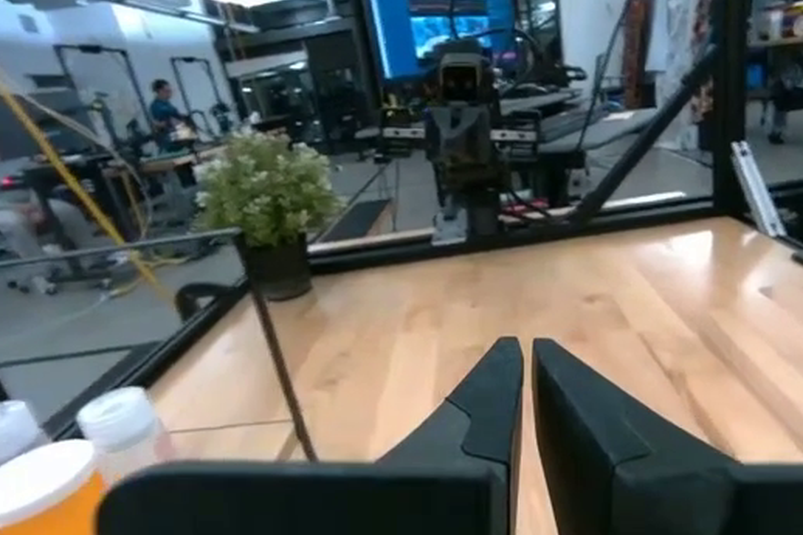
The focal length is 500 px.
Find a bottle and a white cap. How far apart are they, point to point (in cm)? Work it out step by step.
Bottle: pixel (8, 428), depth ≈ 27.7 cm
White cap: pixel (118, 417), depth ≈ 26.4 cm
Difference across the image ≈ 7.1 cm
Depth difference = 27.7 - 26.4 = 1.3 cm
Straight-line distance = √(difference across the image² + depth difference²) = √(7.1² + 1.3²) = 7.2 cm
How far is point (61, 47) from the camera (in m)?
3.948
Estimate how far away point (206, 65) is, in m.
4.430
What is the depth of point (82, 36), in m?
4.016
